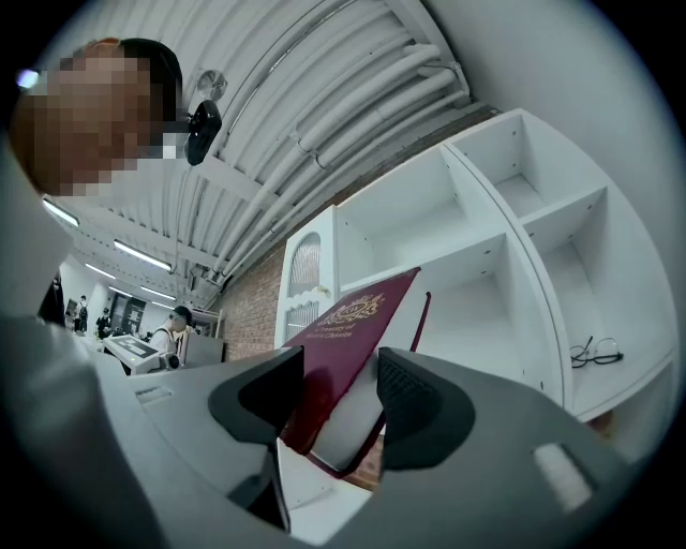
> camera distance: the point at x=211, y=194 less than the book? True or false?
false
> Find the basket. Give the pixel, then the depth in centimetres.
basket not visible
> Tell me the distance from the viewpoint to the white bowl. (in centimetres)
not found
